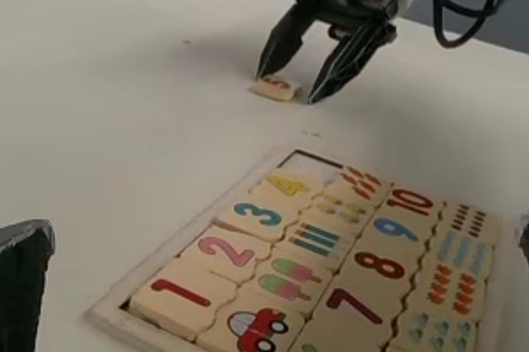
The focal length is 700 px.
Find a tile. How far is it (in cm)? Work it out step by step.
Position in the image: (181, 299)
Edges: (149, 281), (214, 314)
Size in the image = sqrt((214 - 149)^2 + (314 - 281)^2) = 73 px
Real size: about 2.6 cm
Depth = focal length * real size / size in the image = 700 * 2.6 / 73 = 24.9 cm
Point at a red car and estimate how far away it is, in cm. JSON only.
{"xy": [255, 328], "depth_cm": 23.6}
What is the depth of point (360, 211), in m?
0.332
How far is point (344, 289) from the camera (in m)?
0.268
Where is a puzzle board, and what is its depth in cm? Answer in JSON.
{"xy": [331, 292], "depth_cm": 26.3}
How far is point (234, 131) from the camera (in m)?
0.397
